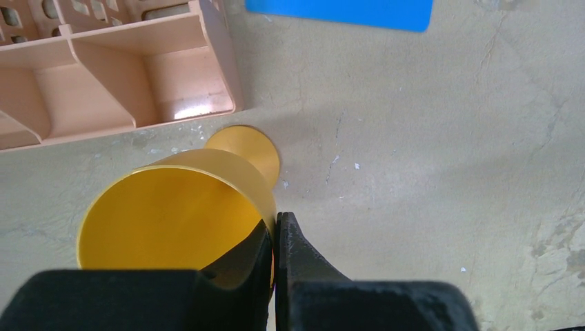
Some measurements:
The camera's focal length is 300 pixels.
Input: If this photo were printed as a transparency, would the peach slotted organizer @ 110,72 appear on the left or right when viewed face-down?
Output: right
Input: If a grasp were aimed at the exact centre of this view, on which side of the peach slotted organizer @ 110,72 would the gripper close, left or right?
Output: right
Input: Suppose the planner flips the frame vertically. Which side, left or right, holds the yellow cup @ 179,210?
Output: left
